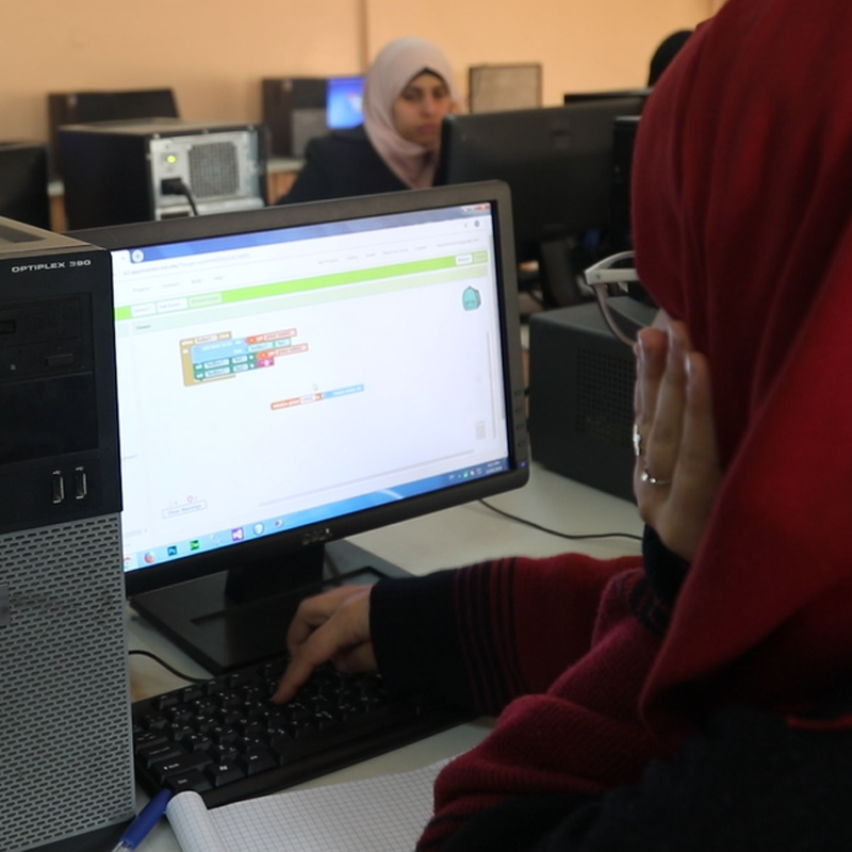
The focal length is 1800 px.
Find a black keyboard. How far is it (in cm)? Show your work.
Pixel: (271, 734)
Opposite edges: (136, 747), (469, 715)
Size in pixels = √((469 - 136)² + (747 - 715)²) = 335 px
True size ≈ 32.1 cm
Depth = focal length · true size / size in pixels = 1800 · 32.1 / 335 = 172.5 cm
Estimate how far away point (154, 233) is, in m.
1.78
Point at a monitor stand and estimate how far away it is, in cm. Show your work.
Pixel: (254, 603)
Opposite edges: (162, 633), (390, 562)
Size in pixels = √((390 - 162)² + (633 - 562)²) = 239 px
True size ≈ 26.3 cm
Depth = focal length · true size / size in pixels = 1800 · 26.3 / 239 = 198.1 cm
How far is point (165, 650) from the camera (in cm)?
192.0
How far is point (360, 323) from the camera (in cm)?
194.6
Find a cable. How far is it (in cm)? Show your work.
Pixel: (562, 534)
Opposite edges: (479, 502), (639, 540)
Size in pixels = √((639 - 479)² + (540 - 502)²) = 164 px
True size ≈ 20.2 cm
Depth = focal length · true size / size in pixels = 1800 · 20.2 / 164 = 221.7 cm
